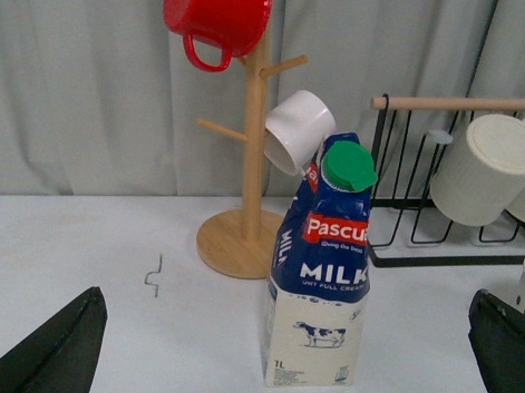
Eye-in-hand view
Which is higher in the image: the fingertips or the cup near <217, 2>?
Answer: The cup near <217, 2>
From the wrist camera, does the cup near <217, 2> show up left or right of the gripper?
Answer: Left
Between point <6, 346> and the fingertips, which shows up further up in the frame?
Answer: The fingertips
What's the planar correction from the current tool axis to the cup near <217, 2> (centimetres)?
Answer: Left 2.5cm and up 3.0cm
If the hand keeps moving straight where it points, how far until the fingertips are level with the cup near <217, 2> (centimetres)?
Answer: 30.1cm
